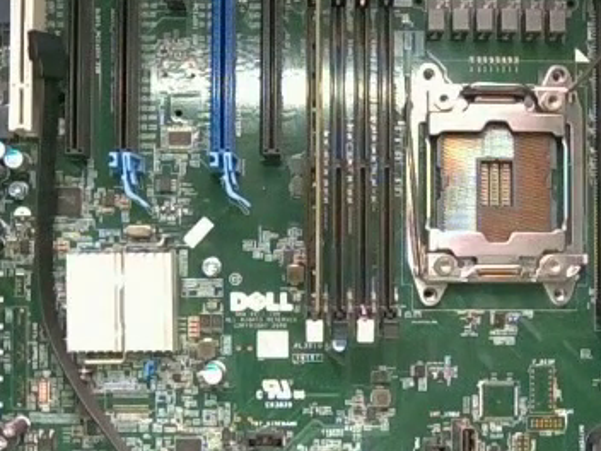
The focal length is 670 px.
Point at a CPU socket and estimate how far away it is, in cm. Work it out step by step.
Position in the image: (494, 152)
Edge pixels: (495, 84), (495, 281)
Size in the image = 281 - 84 = 197 px
Real size ≈ 8.4 cm
Depth = focal length · real size / size in the image = 670 · 8.4 / 197 = 28.6 cm
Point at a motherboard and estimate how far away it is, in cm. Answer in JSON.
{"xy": [364, 207], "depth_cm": 28.7}
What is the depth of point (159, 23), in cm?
29.0
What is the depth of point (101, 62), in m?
0.29
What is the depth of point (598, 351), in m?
0.29
